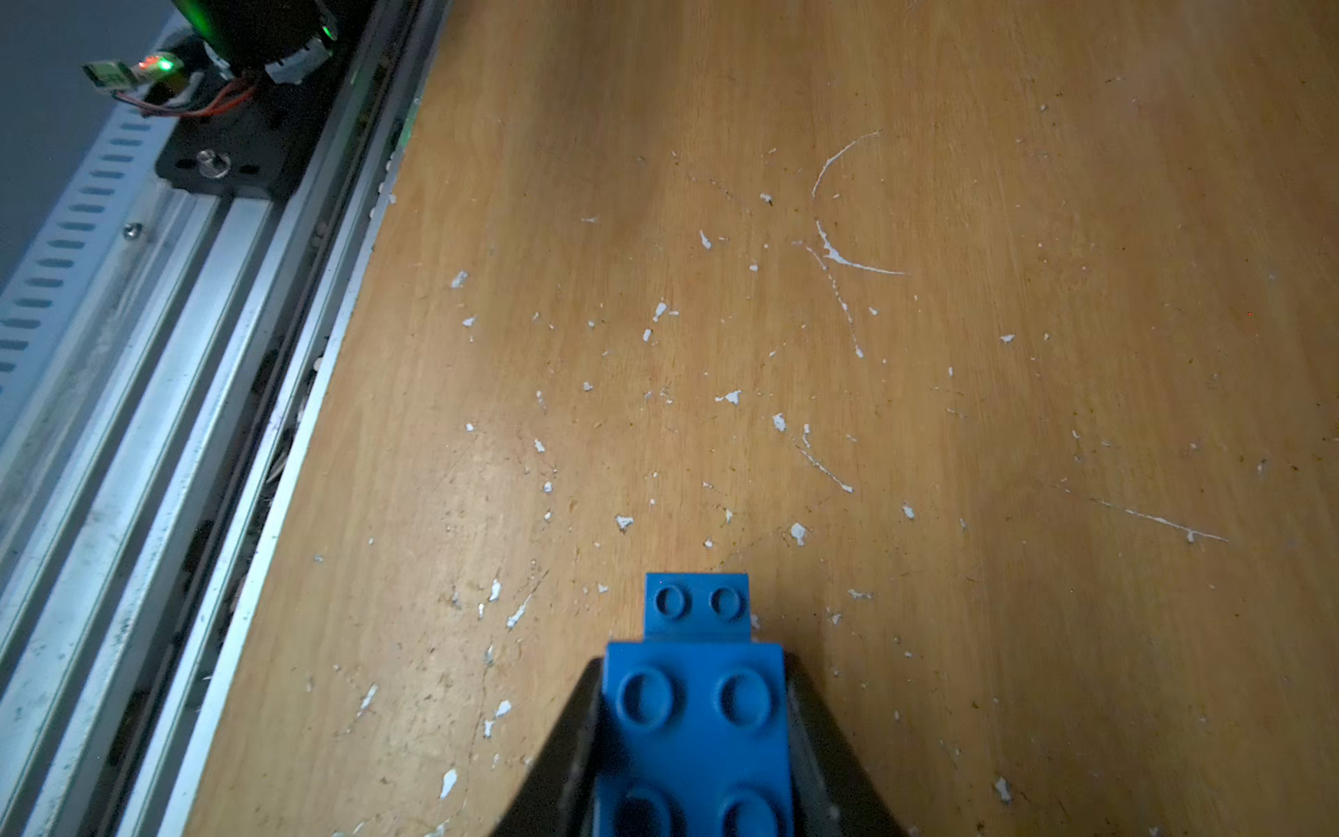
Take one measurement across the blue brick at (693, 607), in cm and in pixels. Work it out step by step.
Physical size ≈ 3.0 cm
Edge pixels: (644, 607), (750, 607)
Size in the image = 750 − 644 = 106 px
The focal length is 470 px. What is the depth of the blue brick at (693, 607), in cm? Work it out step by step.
Distance = focal length × physical size / size in the image = 470 × 3.0 / 106 = 13.3 cm
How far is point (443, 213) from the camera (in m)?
0.265
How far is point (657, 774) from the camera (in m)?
0.072
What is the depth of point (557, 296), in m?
0.248
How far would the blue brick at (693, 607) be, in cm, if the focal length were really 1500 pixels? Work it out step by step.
Distance = focal length × physical size / size in the image = 1500 × 3.0 / 106 = 42.5 cm
